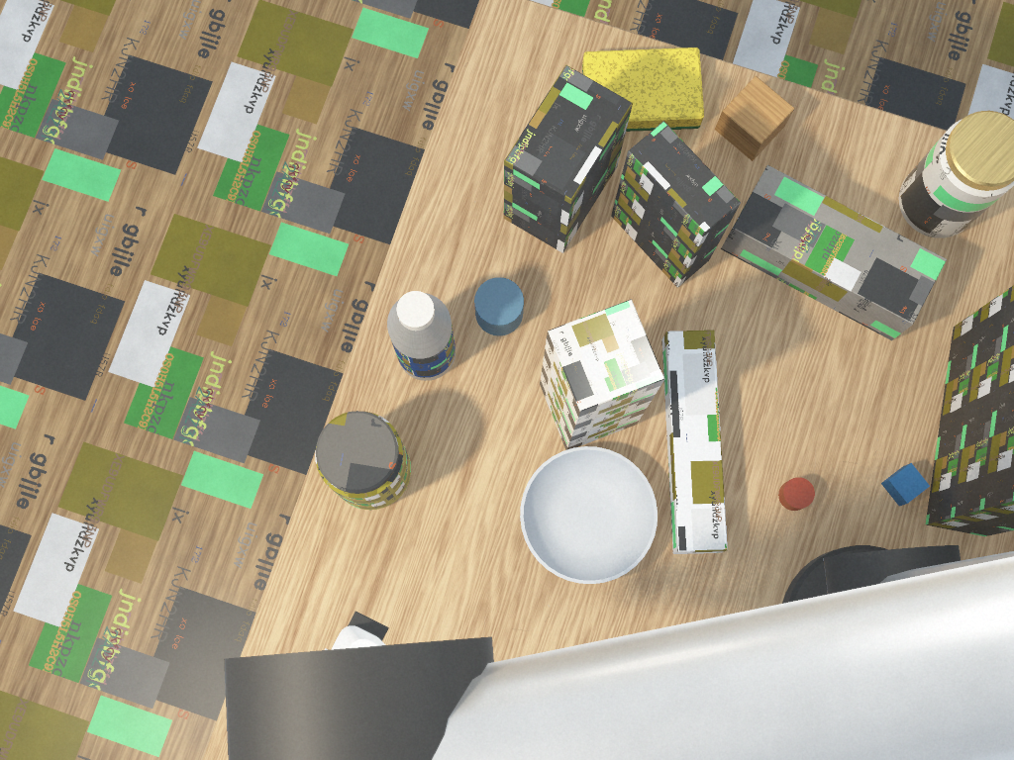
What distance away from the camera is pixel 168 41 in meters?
2.125

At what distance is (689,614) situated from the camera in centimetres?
121.7

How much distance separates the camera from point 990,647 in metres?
0.471

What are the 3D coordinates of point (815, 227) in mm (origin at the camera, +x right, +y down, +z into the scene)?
(274, -136, 1213)

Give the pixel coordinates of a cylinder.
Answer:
(499,306)

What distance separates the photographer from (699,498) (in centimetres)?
119.8

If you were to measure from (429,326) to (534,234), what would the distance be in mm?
205

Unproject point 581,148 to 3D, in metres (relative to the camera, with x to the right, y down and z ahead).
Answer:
(0.062, -0.192, 1.130)

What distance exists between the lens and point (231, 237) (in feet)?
6.779

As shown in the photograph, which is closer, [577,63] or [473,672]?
[473,672]

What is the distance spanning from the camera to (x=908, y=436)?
1.247m

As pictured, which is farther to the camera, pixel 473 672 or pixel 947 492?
pixel 947 492

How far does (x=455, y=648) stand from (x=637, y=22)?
5.798 feet

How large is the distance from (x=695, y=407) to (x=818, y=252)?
0.573ft

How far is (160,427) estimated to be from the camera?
6.599 feet

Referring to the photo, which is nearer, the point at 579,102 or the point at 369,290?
the point at 579,102

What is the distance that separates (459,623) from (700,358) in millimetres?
320

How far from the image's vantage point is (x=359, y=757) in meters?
0.486
